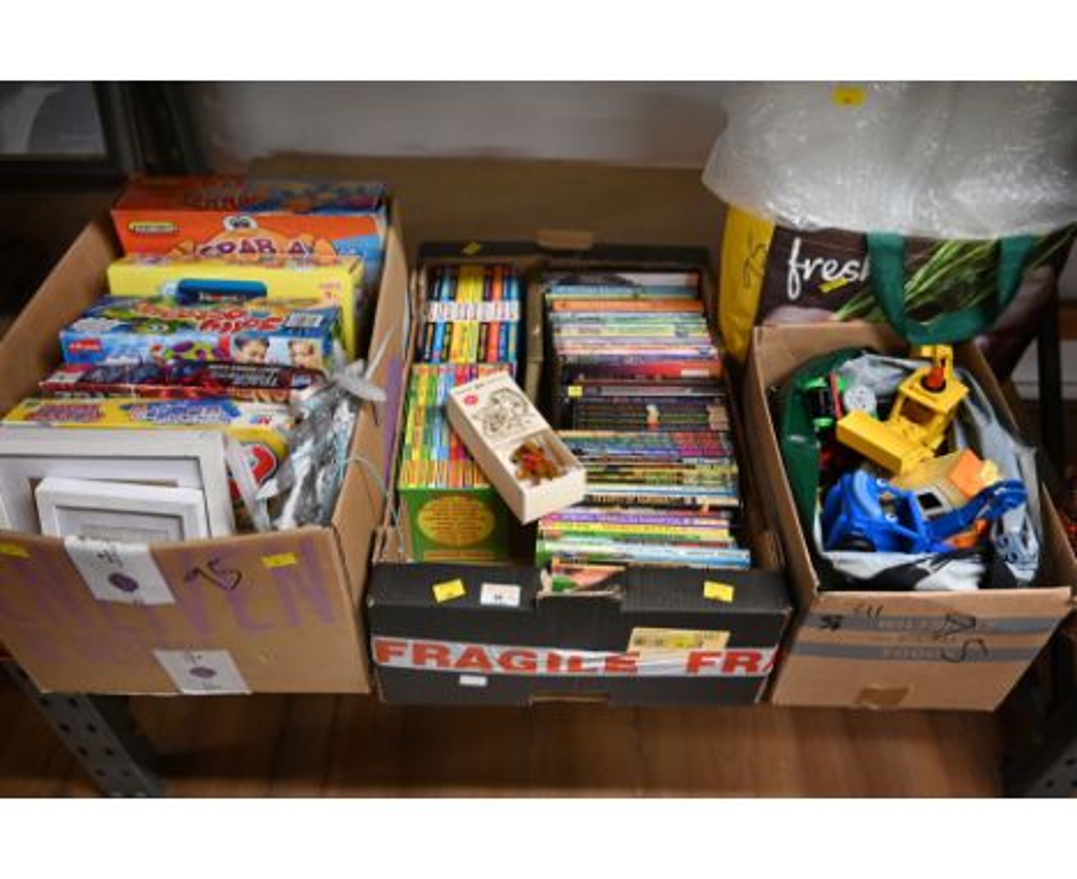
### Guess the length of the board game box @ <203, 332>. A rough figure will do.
It's about 26 centimetres long.

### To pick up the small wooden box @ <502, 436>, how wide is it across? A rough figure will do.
Around 8 centimetres, I'd say.

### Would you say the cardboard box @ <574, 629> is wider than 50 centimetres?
no

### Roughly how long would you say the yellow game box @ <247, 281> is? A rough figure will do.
Around 25 centimetres, longest side.

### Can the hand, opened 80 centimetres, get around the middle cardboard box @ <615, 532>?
yes

